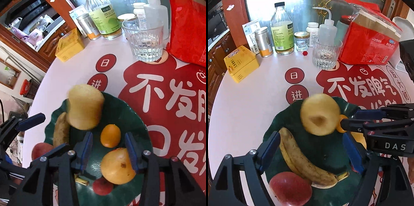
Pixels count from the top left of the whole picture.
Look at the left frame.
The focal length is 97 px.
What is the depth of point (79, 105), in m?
0.13
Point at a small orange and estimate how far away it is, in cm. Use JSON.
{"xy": [110, 135], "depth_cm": 13.7}
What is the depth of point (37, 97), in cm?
32.3
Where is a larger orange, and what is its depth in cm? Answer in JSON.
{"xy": [117, 166], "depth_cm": 10.1}
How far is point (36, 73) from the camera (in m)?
1.01
